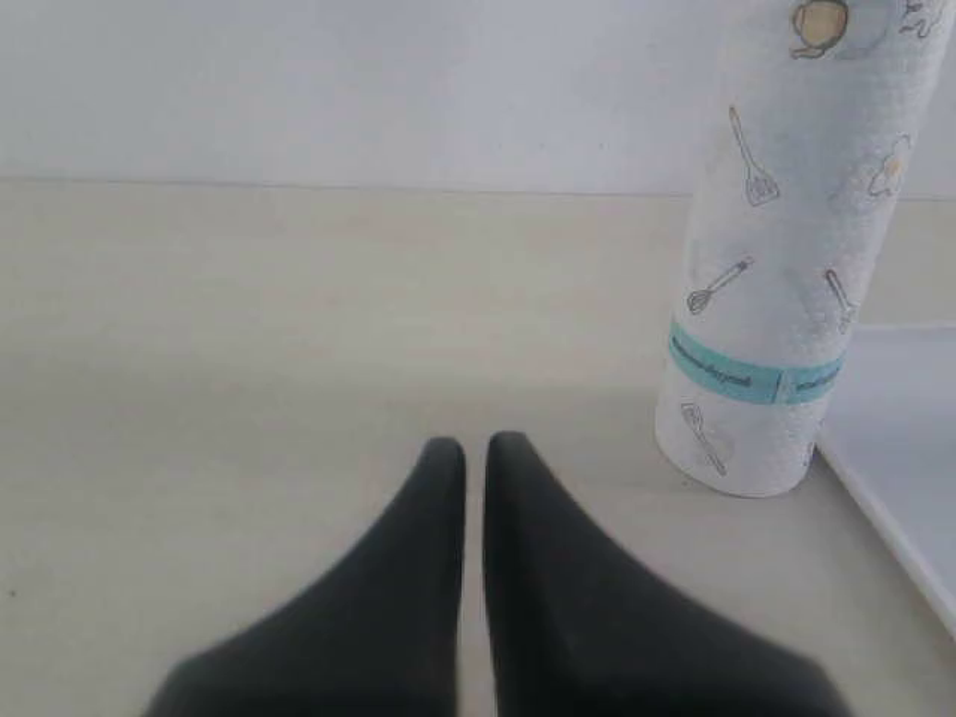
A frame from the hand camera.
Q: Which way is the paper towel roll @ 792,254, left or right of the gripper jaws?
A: right
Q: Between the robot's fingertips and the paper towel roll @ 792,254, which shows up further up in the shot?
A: the paper towel roll @ 792,254
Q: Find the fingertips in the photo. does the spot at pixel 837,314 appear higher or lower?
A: higher
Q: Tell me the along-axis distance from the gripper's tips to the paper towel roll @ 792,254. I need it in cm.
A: 18.5 cm
